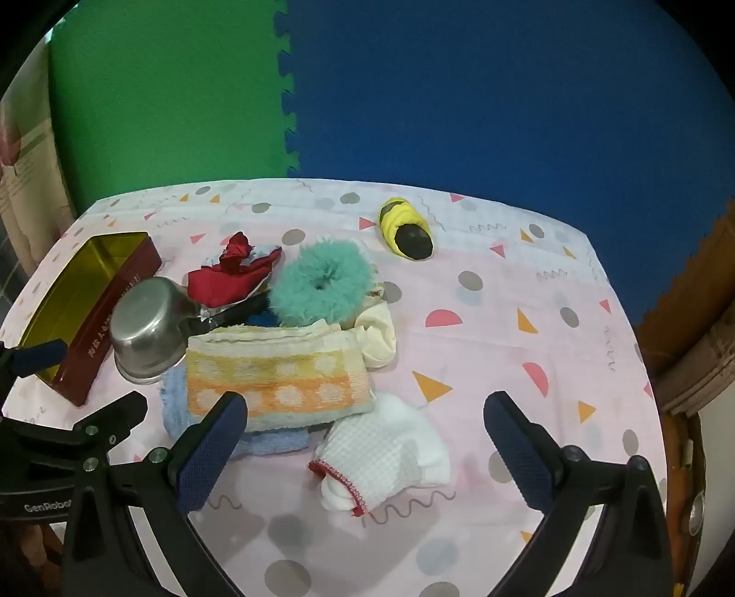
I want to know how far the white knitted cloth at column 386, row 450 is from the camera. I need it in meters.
0.167 m.

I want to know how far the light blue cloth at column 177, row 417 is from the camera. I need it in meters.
0.160 m.

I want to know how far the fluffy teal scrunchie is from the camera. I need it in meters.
0.228 m.

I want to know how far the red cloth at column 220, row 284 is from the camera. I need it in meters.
0.242 m.

